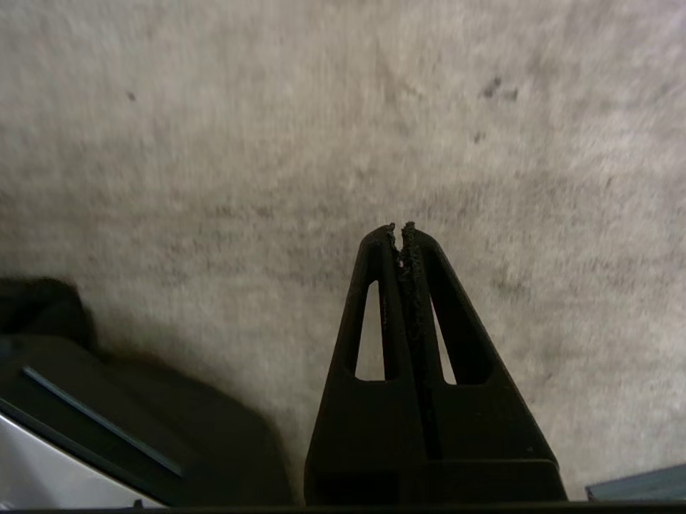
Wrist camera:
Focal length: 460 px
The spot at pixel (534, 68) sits 42 cm from the camera.
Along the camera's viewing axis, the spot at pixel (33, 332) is 39 cm out.
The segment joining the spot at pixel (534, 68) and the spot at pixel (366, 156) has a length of 17 cm.
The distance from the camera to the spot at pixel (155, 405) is 34 cm.
